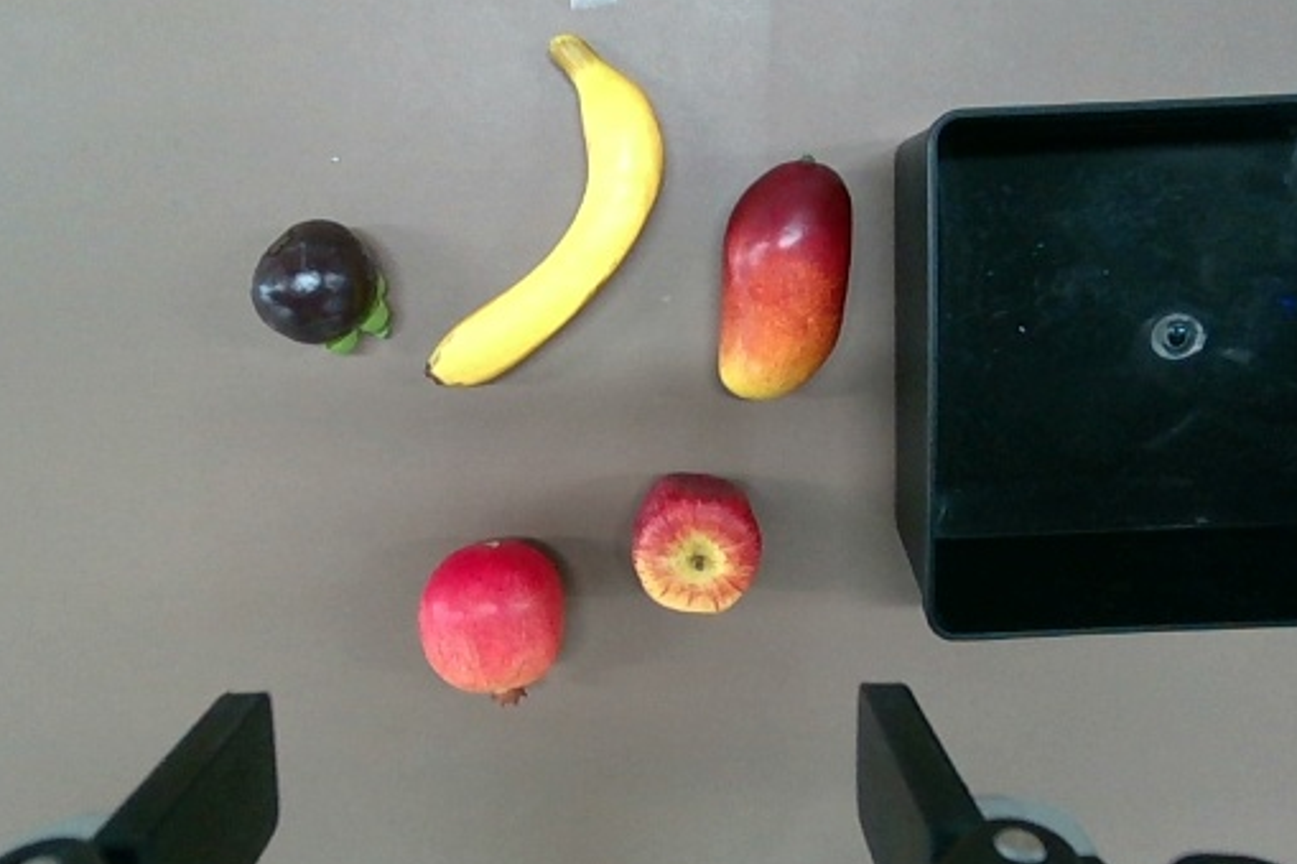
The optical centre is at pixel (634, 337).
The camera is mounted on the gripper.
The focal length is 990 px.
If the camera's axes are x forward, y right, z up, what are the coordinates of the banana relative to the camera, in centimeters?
49.8, -5.1, 1.3
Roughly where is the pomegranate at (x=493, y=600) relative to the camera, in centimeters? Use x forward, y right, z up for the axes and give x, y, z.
49.5, -7.1, -13.2
